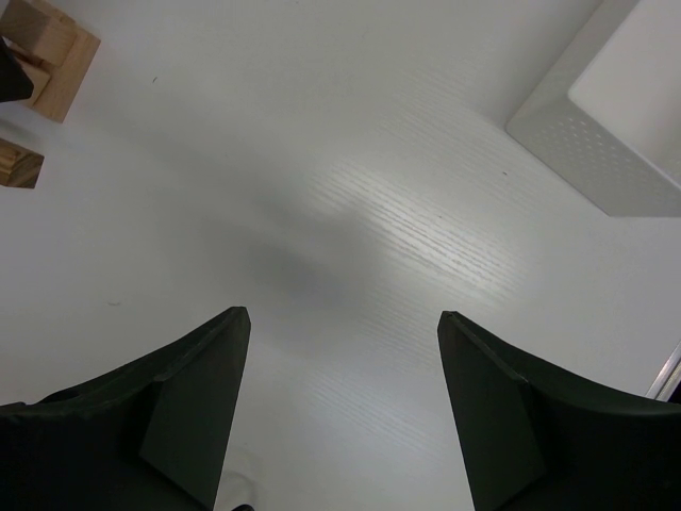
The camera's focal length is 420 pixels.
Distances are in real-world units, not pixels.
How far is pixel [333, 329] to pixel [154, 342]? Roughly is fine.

154 mm

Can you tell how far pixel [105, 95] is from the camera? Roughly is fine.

336 mm

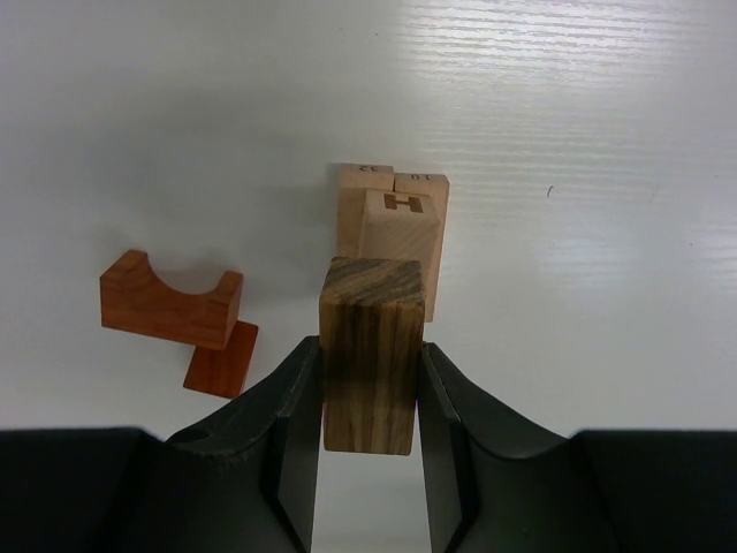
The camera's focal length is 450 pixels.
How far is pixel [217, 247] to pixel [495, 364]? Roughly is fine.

171 mm

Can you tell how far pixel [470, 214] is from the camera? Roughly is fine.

223 mm

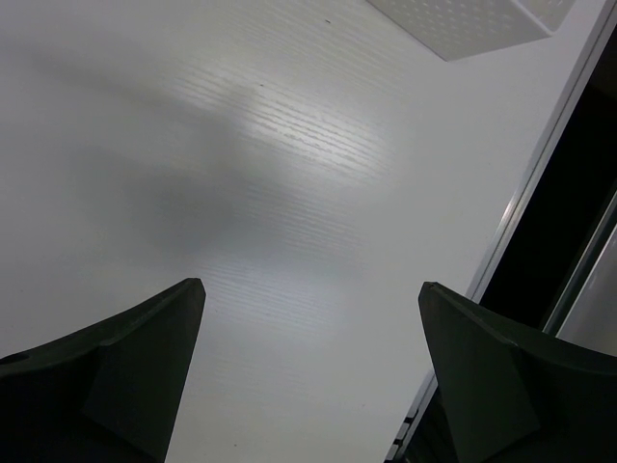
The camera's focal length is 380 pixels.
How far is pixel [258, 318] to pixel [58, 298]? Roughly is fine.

149 mm

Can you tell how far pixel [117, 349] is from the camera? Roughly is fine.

85 mm

